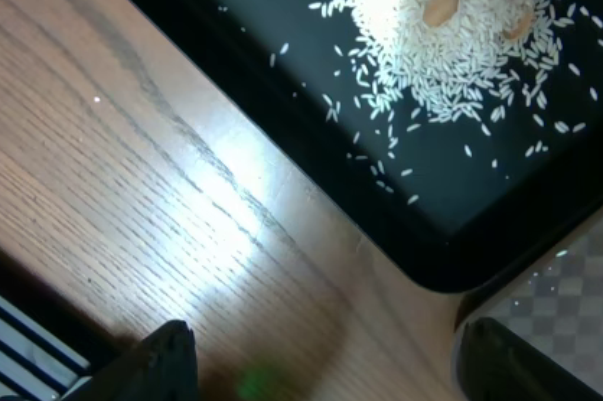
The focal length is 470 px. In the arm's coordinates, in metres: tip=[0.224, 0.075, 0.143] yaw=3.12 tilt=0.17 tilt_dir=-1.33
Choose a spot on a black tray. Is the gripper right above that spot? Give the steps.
Black tray: at (489, 215)
Where the gripper would land: (337, 160)
Offset right in the image ~ 0.079 m
Offset up in the image ~ -0.028 m
Image right, in the arm's axes = (cos(yaw), sin(yaw)) = (cos(3.12), sin(3.12)) = (-1.000, 0.022)
Image up, in the arm's axes = (-sin(yaw), cos(yaw)) = (-0.022, -1.000)
Move = offset right * image right + offset up * image up = 0.079 * (-1.000, 0.022) + (-0.028) * (-0.022, -1.000) = (-0.078, 0.030) m
New position = tip + move = (0.224, 0.075) + (-0.078, 0.030) = (0.146, 0.105) m
Distance to move = sqrt((-0.078)**2 + 0.030**2) = 0.084 m
Lined up (within 0.02 m)? 0.084 >= 0.02, so no
